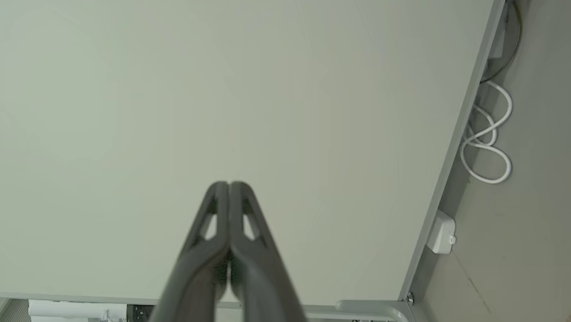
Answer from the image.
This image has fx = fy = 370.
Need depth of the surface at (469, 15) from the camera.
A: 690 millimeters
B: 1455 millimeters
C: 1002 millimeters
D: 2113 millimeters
A: 690 millimeters
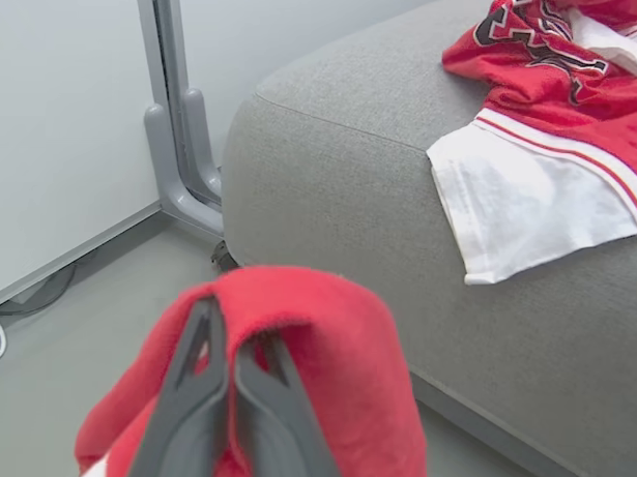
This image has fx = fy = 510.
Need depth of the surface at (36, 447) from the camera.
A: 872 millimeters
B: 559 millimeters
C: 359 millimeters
B: 559 millimeters
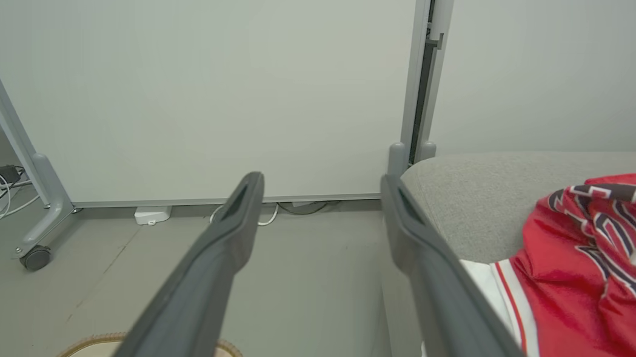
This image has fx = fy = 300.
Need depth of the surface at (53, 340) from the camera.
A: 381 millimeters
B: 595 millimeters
B: 595 millimeters
